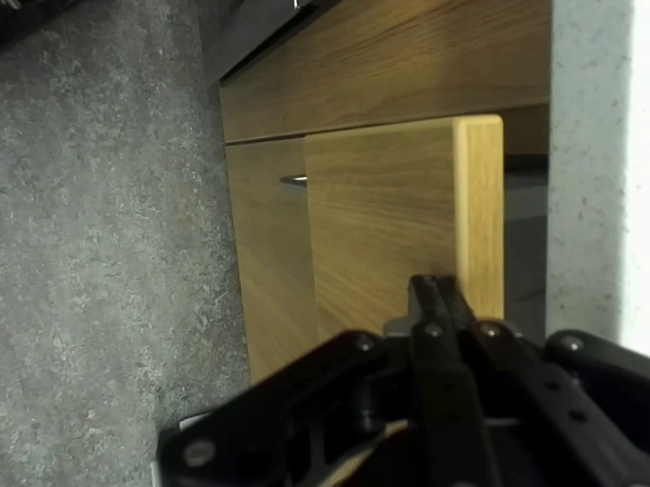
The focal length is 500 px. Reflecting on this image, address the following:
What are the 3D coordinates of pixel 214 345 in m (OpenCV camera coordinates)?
(-0.227, 0.211, 1.027)

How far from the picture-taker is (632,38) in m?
0.13

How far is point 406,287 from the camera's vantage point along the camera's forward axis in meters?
0.20

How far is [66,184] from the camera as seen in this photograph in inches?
34.84

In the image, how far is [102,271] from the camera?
0.93 m

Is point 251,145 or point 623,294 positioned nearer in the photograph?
point 623,294

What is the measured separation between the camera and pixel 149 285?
96.3 cm

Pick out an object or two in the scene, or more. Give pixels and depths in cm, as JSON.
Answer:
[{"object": "partly open drawer", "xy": [383, 216], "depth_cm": 20.6}]

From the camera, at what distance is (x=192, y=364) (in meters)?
1.02

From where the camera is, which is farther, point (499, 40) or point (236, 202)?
point (236, 202)

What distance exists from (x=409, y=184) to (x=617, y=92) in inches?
2.89

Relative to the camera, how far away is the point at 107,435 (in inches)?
38.53

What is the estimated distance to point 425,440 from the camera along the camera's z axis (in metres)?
0.08

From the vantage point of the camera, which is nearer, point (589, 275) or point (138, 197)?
point (589, 275)

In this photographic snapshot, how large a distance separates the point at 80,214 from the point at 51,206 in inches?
1.81

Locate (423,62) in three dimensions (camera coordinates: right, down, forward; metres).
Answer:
(0.051, -0.095, 0.258)

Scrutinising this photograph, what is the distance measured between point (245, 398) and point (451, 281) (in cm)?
8.5

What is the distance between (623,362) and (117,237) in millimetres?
935
